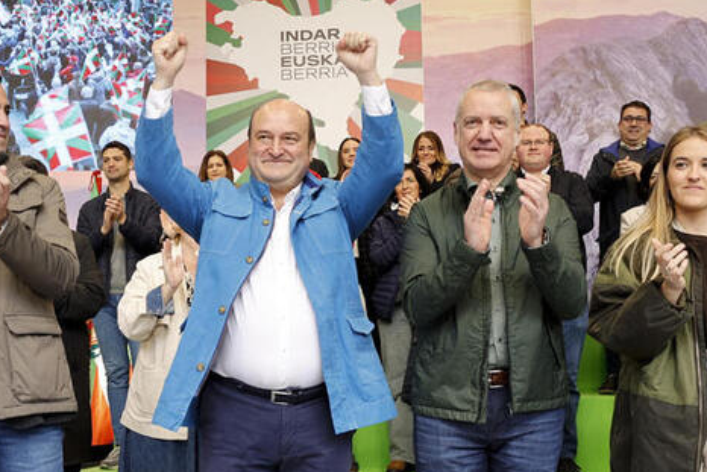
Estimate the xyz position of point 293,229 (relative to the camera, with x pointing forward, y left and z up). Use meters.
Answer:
(2.82, 0.16, 0.02)

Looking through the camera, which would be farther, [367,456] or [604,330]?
[367,456]

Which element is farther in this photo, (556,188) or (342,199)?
(556,188)

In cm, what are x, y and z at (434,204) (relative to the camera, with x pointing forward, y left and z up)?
(307, -23, 9)

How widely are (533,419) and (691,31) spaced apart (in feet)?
16.1

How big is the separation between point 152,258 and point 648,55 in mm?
4377

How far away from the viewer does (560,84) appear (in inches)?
289

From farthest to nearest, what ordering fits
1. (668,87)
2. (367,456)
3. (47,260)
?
(668,87) → (367,456) → (47,260)

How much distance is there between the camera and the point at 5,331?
263 centimetres

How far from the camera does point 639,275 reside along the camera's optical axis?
301 cm

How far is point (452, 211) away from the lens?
3.03 metres

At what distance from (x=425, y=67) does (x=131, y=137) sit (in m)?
2.45

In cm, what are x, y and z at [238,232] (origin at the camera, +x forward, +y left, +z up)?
(280, 31, 1)

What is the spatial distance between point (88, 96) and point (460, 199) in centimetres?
602

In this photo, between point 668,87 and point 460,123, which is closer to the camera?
point 460,123

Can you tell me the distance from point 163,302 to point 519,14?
4.79 metres

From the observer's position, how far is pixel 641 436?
115 inches

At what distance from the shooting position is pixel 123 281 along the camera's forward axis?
212 inches

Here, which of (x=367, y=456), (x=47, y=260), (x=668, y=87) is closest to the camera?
(x=47, y=260)

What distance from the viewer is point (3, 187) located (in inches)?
96.3

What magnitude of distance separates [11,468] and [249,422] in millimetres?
628

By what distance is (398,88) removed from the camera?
790cm

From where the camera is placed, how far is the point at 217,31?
8170 millimetres
